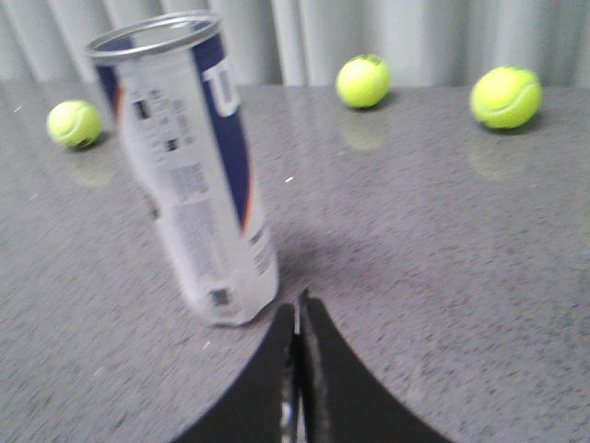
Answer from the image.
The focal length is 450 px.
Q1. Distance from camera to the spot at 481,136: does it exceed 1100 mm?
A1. no

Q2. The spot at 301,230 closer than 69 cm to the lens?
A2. yes

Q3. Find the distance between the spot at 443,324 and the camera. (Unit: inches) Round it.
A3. 12 in

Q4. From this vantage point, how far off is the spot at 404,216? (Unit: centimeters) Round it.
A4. 42 cm

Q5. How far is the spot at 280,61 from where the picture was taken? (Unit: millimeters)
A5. 733 mm

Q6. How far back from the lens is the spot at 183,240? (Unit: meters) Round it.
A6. 0.29 m

